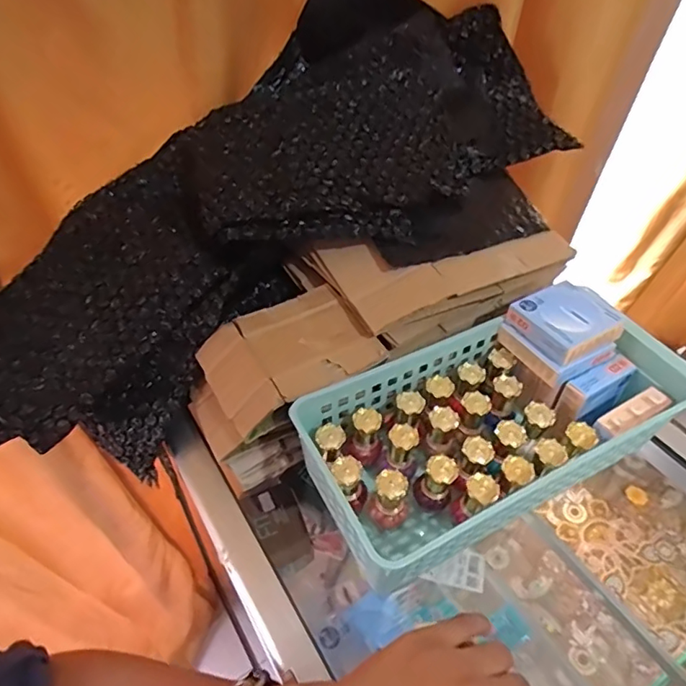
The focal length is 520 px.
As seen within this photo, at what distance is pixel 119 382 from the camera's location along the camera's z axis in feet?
1.431

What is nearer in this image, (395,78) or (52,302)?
(52,302)

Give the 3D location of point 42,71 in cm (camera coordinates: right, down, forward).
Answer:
(-27.3, -24.7, 45.7)

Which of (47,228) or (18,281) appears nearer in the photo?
(18,281)

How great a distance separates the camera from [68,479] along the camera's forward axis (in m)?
0.695

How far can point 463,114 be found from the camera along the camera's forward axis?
516 mm

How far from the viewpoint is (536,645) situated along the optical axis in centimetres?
128.2

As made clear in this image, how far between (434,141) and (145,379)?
1.140 feet

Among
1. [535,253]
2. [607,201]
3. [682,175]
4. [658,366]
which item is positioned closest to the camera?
[658,366]

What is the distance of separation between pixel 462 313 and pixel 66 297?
0.354 meters

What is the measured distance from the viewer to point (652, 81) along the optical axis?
0.939 metres

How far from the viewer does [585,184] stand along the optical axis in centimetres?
75.6

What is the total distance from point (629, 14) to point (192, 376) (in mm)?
559

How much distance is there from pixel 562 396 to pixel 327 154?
0.967 ft

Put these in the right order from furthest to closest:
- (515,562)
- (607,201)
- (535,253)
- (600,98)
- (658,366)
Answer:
(515,562) → (607,201) → (600,98) → (535,253) → (658,366)

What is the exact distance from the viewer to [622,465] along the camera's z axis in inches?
61.81

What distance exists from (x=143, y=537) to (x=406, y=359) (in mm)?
695

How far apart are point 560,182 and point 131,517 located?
31.10 inches

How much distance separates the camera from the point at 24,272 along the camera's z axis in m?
0.472

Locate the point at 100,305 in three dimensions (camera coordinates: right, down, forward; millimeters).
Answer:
(-216, -33, 453)

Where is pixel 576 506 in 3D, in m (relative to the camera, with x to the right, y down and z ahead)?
(0.650, 0.455, 1.502)

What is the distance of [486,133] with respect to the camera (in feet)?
1.698
